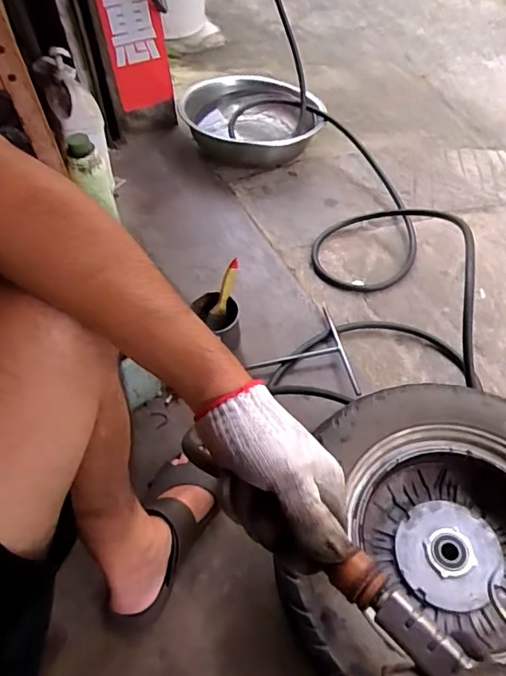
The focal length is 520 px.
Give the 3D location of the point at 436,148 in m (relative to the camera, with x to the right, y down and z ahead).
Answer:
(0.545, -0.562, 1.537)

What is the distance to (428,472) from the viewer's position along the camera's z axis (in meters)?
0.679

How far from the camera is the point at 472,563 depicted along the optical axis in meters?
0.606

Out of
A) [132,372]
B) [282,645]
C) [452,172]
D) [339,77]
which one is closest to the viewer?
[282,645]

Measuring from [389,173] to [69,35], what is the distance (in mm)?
821

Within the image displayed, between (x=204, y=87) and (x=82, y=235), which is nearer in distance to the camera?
(x=82, y=235)

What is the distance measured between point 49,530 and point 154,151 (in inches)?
42.65

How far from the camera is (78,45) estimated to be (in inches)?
45.81

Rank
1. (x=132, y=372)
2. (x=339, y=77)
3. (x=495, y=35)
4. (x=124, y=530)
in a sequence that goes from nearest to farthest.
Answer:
(x=124, y=530) < (x=132, y=372) < (x=339, y=77) < (x=495, y=35)

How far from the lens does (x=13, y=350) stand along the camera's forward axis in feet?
1.137

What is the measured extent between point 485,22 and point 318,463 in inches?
98.67

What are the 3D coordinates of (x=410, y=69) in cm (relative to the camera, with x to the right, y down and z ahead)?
(59.5, -101.1, 195.8)

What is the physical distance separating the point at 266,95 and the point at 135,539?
1167 mm

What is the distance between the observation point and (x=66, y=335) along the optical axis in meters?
0.357

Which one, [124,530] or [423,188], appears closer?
[124,530]

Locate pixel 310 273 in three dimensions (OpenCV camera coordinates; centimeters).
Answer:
(11.7, -13.1, 106.0)

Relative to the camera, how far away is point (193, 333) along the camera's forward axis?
338 mm

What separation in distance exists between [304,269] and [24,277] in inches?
30.76

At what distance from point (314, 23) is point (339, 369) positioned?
79.50 inches

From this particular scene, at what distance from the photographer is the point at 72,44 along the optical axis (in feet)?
3.734

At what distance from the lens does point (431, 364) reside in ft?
3.045

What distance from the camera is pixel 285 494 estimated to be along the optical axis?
1.003 feet

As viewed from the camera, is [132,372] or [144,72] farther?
[144,72]
